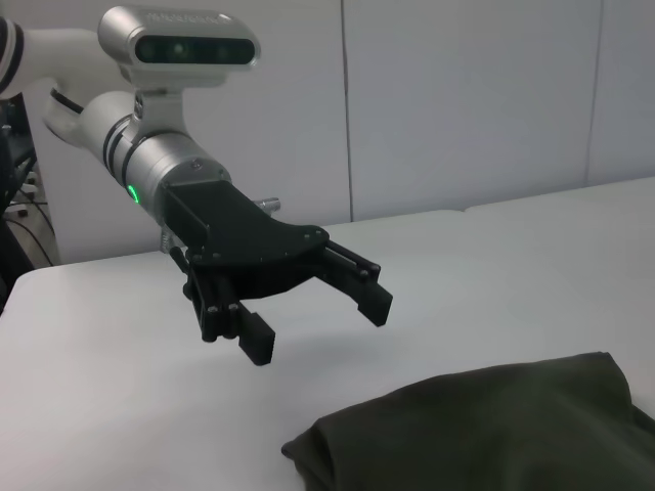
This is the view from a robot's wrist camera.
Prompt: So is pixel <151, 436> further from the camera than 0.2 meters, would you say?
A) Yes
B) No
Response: A

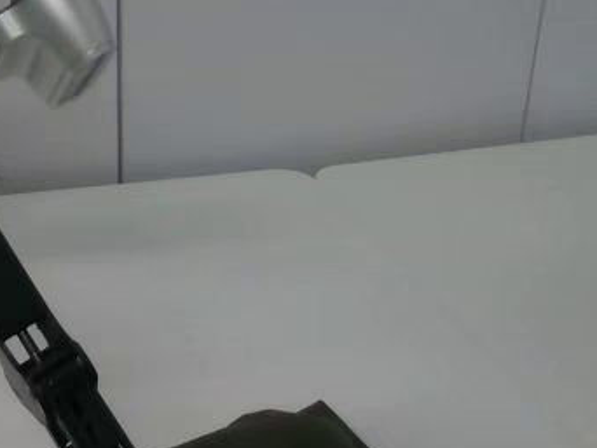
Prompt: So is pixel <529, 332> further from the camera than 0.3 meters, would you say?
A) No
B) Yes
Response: B

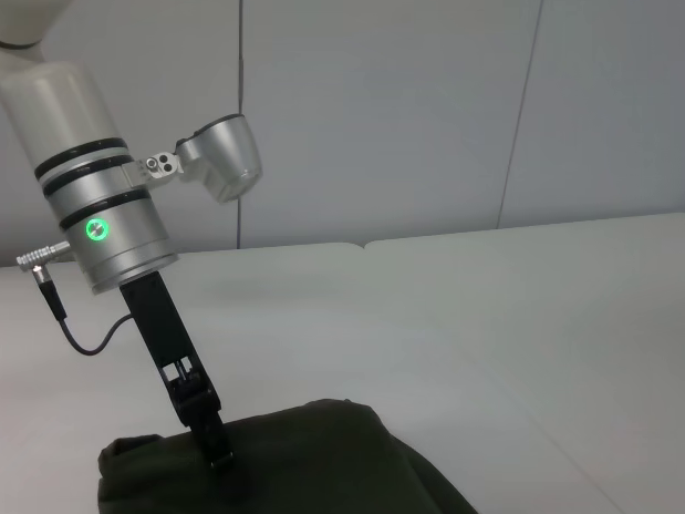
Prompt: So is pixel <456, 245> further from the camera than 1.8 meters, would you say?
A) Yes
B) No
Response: B

